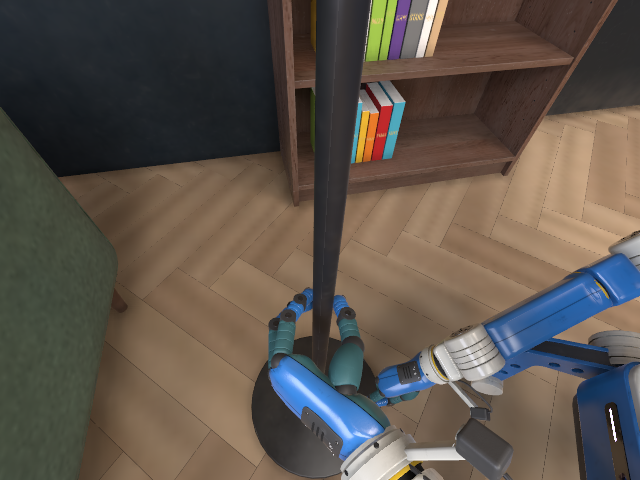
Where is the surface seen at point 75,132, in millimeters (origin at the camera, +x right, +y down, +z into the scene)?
(-775, -341, 1010)

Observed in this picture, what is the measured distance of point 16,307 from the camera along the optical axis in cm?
41.2

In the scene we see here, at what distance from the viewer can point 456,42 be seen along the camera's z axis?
902mm

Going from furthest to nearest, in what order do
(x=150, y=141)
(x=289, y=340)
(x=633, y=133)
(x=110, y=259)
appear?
(x=633, y=133) > (x=150, y=141) > (x=110, y=259) > (x=289, y=340)

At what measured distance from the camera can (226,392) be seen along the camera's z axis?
70.3 centimetres

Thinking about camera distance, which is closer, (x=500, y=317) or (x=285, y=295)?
(x=500, y=317)

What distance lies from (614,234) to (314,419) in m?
1.222

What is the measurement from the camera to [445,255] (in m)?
0.947

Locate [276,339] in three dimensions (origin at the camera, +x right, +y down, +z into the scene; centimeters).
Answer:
(-4.0, 9.1, 29.0)

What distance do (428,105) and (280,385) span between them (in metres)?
1.207

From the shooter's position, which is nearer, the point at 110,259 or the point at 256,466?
the point at 256,466

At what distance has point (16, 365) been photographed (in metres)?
0.395

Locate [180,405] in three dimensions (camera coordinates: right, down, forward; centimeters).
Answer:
(-30.0, 35.6, 68.5)

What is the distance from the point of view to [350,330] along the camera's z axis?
0.307 meters

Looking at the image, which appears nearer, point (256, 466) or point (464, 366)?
point (464, 366)

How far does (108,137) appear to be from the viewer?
104.6 centimetres

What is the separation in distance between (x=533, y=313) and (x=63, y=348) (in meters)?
0.721

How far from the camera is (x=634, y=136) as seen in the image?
135.7 centimetres

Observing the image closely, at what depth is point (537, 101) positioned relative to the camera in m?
0.989

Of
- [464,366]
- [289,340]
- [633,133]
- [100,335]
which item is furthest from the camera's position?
[633,133]

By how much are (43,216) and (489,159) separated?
3.930 ft

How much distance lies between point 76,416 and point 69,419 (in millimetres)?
17

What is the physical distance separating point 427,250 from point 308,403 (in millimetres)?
785
